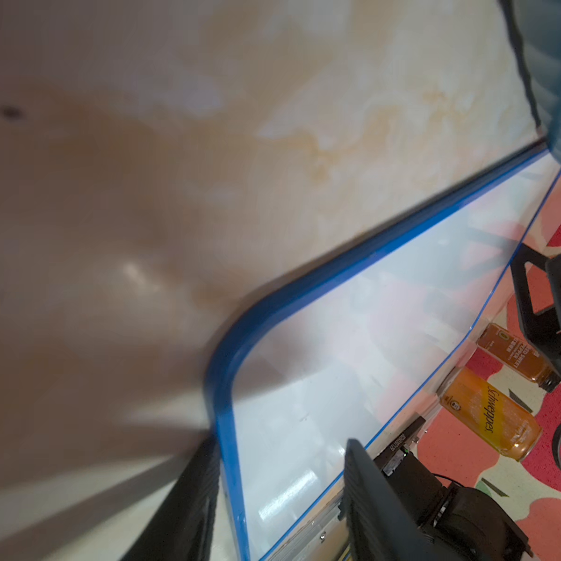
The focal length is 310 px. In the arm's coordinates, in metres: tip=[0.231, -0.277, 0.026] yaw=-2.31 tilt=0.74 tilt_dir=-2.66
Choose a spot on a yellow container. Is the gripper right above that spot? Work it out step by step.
Yellow container: at (498, 419)
Going straight down, the gripper lands at: (258, 419)
Offset right in the picture ≈ 0.317 m
Offset up in the picture ≈ -0.301 m
Picture right, in the arm's axes = (cos(yaw), sin(yaw)) = (cos(-2.31), sin(-2.31)) = (-0.674, -0.739)
Picture up, in the arm's axes = (-sin(yaw), cos(yaw)) = (0.739, -0.674)
Move = offset right × picture right + offset up × picture up = 0.317 × (-0.674, -0.739) + (-0.301) × (0.739, -0.674) = (-0.436, -0.031) m
Target = tip + move = (0.231, -0.277) + (-0.436, -0.031) = (-0.205, -0.308) m
Length of the move = √((-0.436)² + (-0.031)²) = 0.437 m
Lined up (within 0.02 m)? 0.437 ≥ 0.02, so no
